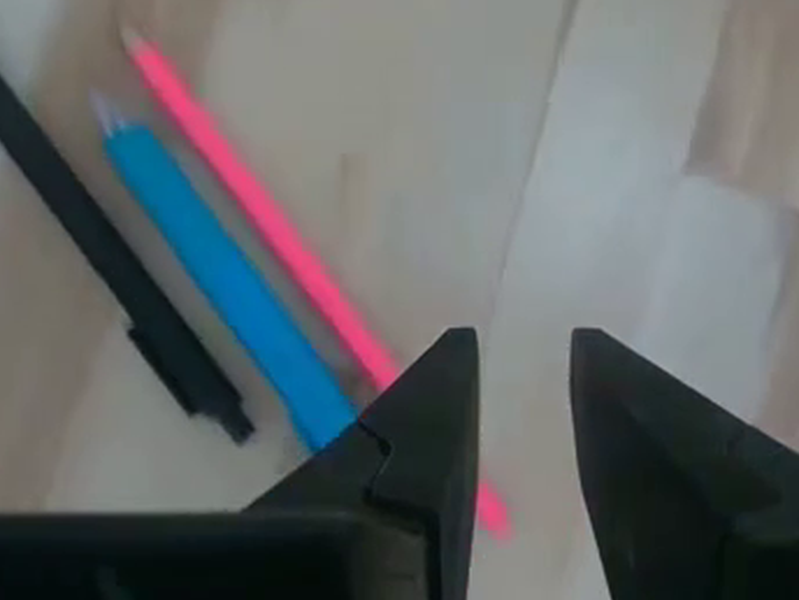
Q1. Turn the picture upside down. Is the black pen @ [56, 203] now to the right or left of the blue pen @ [224, 289]?
A1. Right

Q2. In this frame rotated by 180 degrees, is the blue pen @ [224, 289] to the left or right of the black pen @ [56, 203]?
A2. Left

Q3. If the gripper moved right, as seen from its wrist camera, would that carry it toward the pink pencil @ [289, 247]?
A3. No

